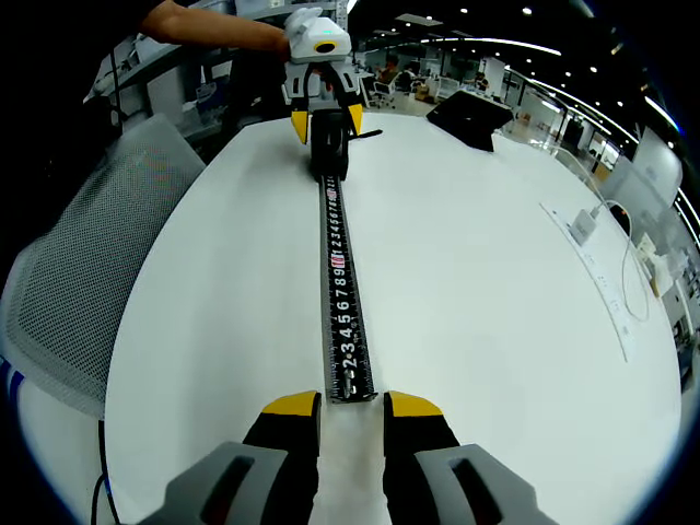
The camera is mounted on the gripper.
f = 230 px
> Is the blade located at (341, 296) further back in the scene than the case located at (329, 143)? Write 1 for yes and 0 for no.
0
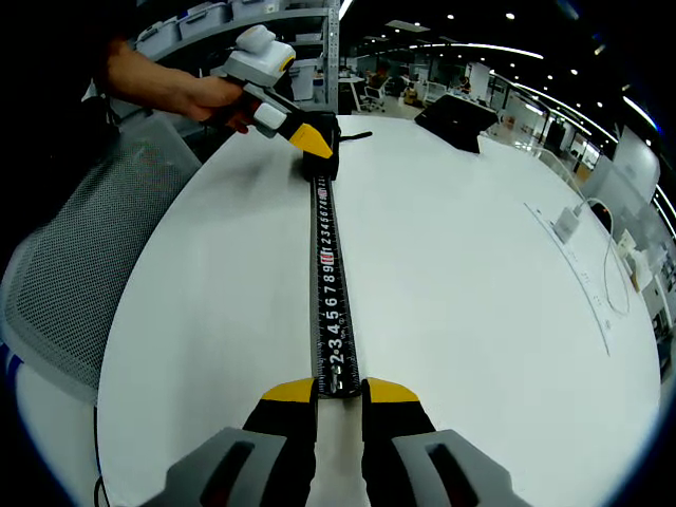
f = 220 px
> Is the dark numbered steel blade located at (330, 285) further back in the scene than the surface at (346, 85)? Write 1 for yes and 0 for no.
0
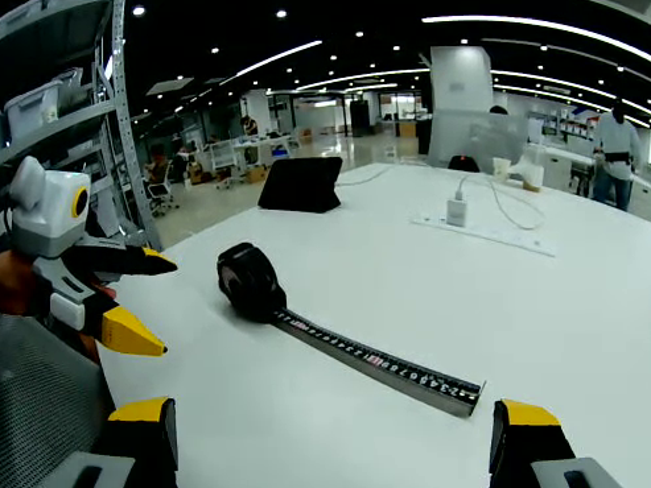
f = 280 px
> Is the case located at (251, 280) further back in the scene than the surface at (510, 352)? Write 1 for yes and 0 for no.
1
